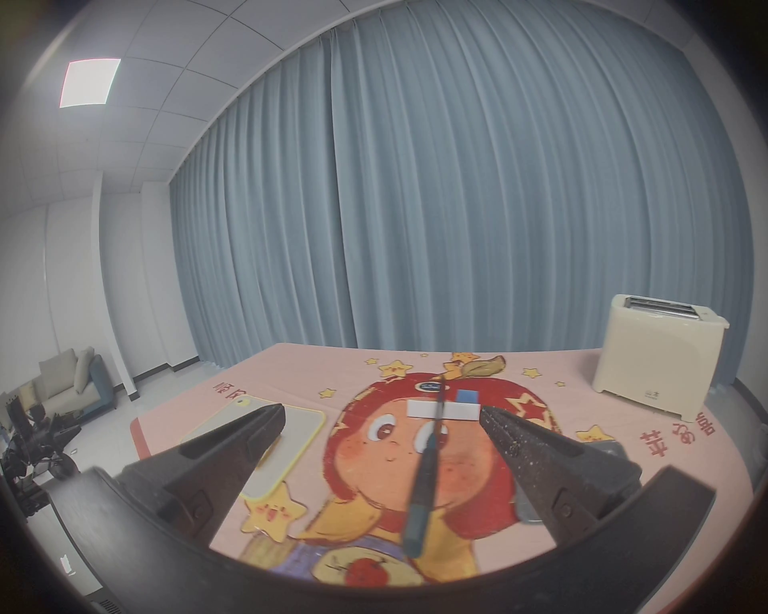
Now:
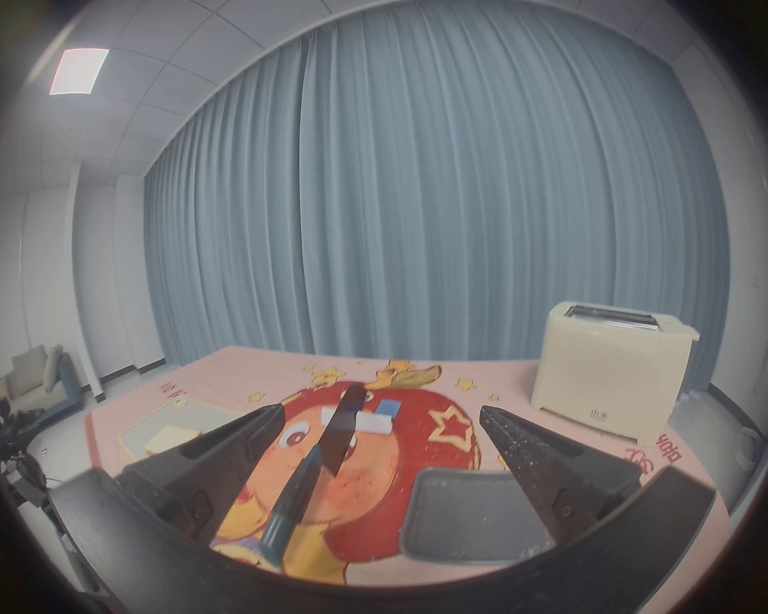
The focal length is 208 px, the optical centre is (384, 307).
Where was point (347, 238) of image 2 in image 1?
[389, 234]
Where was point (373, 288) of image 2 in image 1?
[417, 282]
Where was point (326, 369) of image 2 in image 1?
[391, 362]
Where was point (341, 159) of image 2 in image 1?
[378, 156]
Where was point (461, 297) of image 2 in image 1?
[505, 290]
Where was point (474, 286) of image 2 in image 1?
[518, 279]
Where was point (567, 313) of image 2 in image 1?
[625, 304]
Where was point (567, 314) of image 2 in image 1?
[625, 305]
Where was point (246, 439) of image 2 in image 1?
on the gripper
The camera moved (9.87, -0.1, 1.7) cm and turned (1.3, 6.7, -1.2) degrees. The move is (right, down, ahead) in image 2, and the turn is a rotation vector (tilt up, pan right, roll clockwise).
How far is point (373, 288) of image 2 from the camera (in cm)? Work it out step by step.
Same point in image 1: (417, 282)
Lens distortion: small
Corrected for the turn = (417, 282) rotated by (-1.3, -6.7, 1.2) degrees = (393, 287)
Parallax in x = 393 − 373 = 20 px
Pixels from centre = 393 − 384 = 9 px
Depth = (focal length × move right − pixels from centre × move ahead) / parallax = (208 × 9.87 − 9 × 1.7) / 20 = (2052.96 − 15.3) / 20 = 2037.66 / 20 = 101.9 cm
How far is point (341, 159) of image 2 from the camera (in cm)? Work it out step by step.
Same point in image 1: (378, 156)
Lens distortion: too large to triangulate
Estimated depth ≈ 91.1 cm
